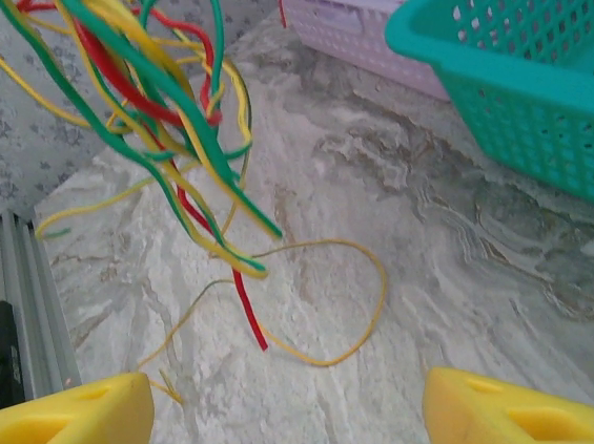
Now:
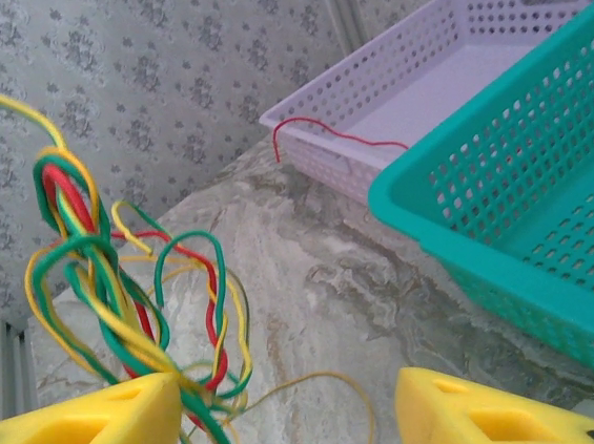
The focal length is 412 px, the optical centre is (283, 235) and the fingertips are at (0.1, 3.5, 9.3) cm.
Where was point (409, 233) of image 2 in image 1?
[430, 57]
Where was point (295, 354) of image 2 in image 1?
[304, 217]
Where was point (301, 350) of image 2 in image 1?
[309, 213]
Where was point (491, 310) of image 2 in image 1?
[508, 162]
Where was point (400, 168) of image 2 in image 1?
out of view
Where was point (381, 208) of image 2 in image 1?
[399, 39]
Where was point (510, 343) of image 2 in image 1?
[524, 194]
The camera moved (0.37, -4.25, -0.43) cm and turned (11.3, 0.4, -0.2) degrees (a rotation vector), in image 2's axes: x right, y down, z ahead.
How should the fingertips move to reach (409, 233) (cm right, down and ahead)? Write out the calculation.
In image 1: (430, 57)
Lens distortion: small
With the camera's turn undone = (430, 57) rotated by (-11.3, -0.4, 0.2) degrees = (418, 148)
Disparity in y = 148 - 233 = -85 px
Pixels from centre = 148 - 235 = -87 px
Depth = (focal length * move down - pixels from centre * move ahead) / disparity = (412 * (-4.25) - (-87) * (-0.43)) / (-85) = (-1751 - 37.41) / (-85) = -1788.41 / (-85) = 21.0 cm
Right of the camera = (x - centre x) * depth / focal length = (409 - 283) * 21.0 / 412 = 6.4 cm
Down from the camera = (y - centre y) * depth / focal length = (233 - 235) * 21.0 / 412 = -0.1 cm
From the fingertips = (right, down, depth) - fingertips = (6.4, -0.1, 21.0) - (0.1, 3.5, 9.3) = (6.3, -3.6, 11.7) cm
Between the fingers? no
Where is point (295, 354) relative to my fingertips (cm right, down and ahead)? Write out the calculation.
In image 1: (304, 217)
Lens distortion: small
With the camera's turn undone = (304, 217) rotated by (-11.3, -0.4, 0.2) degrees = (301, 299)
Disparity in y = 299 - 354 = -55 px
Pixels from centre = 299 - 235 = 64 px
Depth = (focal length * move down - pixels from centre * move ahead) / disparity = (412 * (-4.25) - 64 * (-0.43)) / (-55) = (-1751 - (-27.52)) / (-55) = -1723.48 / (-55) = 31.3 cm
Right of the camera = (x - centre x) * depth / focal length = (295 - 283) * 31.3 / 412 = 0.9 cm
Down from the camera = (y - centre y) * depth / focal length = (354 - 235) * 31.3 / 412 = 9.0 cm
From the fingertips = (right, down, depth) - fingertips = (0.9, 9.0, 31.3) - (0.1, 3.5, 9.3) = (0.8, 5.5, 22.0) cm
Between the fingers? no
